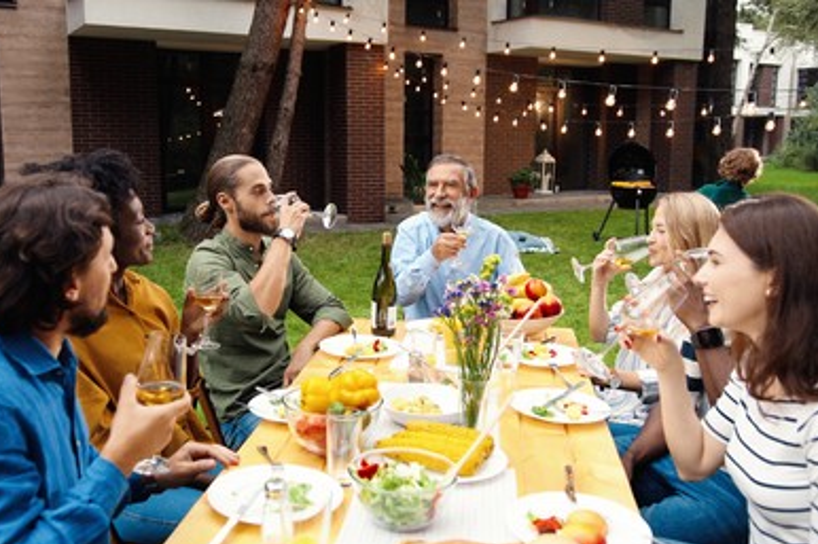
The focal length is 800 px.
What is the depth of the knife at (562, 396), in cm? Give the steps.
Edge pixels: (536, 413), (585, 382)
Physical size across the view ≈ 18.3 cm
Size in pixels = sqrt((585 - 536)^2 + (413 - 382)^2) = 58 px
Depth = focal length * physical size / size in pixels = 800 * 18.3 / 58 = 252.4 cm
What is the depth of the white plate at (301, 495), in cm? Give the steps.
Edge pixels: (204, 495), (343, 495)
Physical size across the view ≈ 32.7 cm
Size in pixels = 343 - 204 = 139 px
Depth = focal length * physical size / size in pixels = 800 * 32.7 / 139 = 188.2 cm
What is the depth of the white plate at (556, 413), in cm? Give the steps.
Edge pixels: (510, 402), (610, 410)
Physical size across the view ≈ 32.3 cm
Size in pixels = sqrt((610 - 510)^2 + (410 - 402)^2) = 100 px
Depth = focal length * physical size / size in pixels = 800 * 32.3 / 100 = 258.4 cm
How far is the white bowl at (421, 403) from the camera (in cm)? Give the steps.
Edge pixels: (382, 404), (461, 403)
Physical size across the view ≈ 24.6 cm
Size in pixels = sqrt((461 - 382)^2 + (404 - 403)^2) = 79 px
Depth = focal length * physical size / size in pixels = 800 * 24.6 / 79 = 249.1 cm
